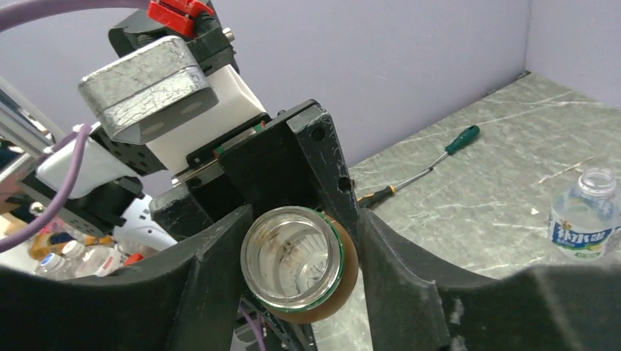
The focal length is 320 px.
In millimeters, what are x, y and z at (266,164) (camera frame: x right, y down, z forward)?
(-27, -5, 171)

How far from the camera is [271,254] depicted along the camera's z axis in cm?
12.7

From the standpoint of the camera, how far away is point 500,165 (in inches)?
24.76

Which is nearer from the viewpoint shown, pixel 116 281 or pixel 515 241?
pixel 116 281

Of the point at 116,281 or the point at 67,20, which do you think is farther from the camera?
the point at 67,20

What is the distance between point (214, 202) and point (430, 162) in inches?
24.19

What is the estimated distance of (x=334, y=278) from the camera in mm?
119

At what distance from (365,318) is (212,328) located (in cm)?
49.3

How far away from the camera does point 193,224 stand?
0.156 meters

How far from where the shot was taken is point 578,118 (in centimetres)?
63.0

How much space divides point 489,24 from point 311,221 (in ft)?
2.570

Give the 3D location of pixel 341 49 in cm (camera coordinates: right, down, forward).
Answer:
(5.2, -25.7, 65.3)

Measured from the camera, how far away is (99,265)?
0.648m

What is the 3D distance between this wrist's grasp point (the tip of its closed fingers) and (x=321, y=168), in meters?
0.028

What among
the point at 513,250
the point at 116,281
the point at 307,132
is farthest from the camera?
the point at 513,250

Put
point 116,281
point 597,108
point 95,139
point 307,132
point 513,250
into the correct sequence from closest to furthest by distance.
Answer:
point 116,281
point 307,132
point 95,139
point 513,250
point 597,108

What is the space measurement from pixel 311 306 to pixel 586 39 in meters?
0.786

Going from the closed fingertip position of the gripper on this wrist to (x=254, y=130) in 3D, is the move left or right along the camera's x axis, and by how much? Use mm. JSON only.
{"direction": "left", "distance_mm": 26}

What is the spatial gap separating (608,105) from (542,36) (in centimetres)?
20.6

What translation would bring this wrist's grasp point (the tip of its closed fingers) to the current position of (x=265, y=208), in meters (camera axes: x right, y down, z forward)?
(-0.024, 0.001, 0.036)

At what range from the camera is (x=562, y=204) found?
382 mm

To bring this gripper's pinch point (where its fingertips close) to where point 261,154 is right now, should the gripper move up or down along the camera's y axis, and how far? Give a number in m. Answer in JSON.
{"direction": "up", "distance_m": 0.029}

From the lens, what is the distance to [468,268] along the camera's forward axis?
1.704 ft

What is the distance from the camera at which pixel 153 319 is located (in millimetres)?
62

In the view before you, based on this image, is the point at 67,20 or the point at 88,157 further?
the point at 67,20

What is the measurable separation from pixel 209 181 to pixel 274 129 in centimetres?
4.5

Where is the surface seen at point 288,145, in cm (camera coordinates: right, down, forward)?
(-1.5, -1.5, 17.1)
